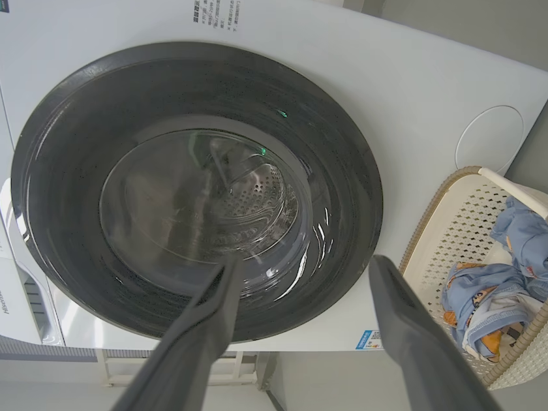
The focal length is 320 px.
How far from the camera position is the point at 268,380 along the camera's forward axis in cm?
187.5

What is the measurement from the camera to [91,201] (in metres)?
0.443

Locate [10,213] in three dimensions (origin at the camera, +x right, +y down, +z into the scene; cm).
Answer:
(-33.9, 1.1, 43.3)

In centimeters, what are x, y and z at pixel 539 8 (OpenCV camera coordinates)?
(41.5, -31.1, 46.7)

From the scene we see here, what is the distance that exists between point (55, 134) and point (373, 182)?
0.370 metres

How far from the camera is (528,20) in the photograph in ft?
1.585

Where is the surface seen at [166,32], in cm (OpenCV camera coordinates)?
(-11.1, -17.9, 34.4)

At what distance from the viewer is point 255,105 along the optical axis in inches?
14.37

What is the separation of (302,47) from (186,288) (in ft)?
1.311

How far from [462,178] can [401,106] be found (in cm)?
13.4

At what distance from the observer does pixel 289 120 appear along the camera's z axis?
36.9 cm

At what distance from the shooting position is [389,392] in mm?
734

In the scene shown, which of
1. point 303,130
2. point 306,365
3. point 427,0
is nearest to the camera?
point 303,130

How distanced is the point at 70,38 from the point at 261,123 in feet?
0.694

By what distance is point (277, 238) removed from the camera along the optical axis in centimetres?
53.4

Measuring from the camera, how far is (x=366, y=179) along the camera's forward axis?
405 millimetres

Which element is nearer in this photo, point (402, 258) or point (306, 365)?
point (402, 258)

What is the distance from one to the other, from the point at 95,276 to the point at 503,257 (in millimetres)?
614

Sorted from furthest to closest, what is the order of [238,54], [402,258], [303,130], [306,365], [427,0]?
1. [306,365]
2. [427,0]
3. [402,258]
4. [303,130]
5. [238,54]

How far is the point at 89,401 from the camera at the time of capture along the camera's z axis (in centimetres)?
148.2

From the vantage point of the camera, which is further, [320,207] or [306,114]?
[320,207]

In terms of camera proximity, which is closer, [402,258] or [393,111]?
[393,111]

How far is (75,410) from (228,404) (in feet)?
2.190
